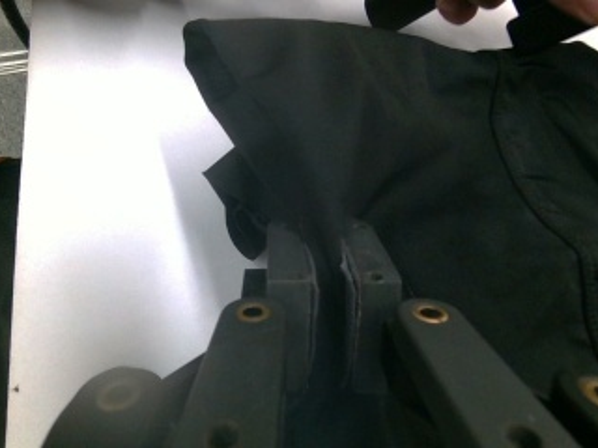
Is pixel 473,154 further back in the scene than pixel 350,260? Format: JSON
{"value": true}

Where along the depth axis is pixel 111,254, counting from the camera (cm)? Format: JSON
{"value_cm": 15.1}

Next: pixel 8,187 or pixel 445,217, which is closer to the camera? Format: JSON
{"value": "pixel 445,217"}

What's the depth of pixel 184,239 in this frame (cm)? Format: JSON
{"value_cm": 15.7}

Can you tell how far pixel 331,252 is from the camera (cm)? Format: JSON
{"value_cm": 9.2}

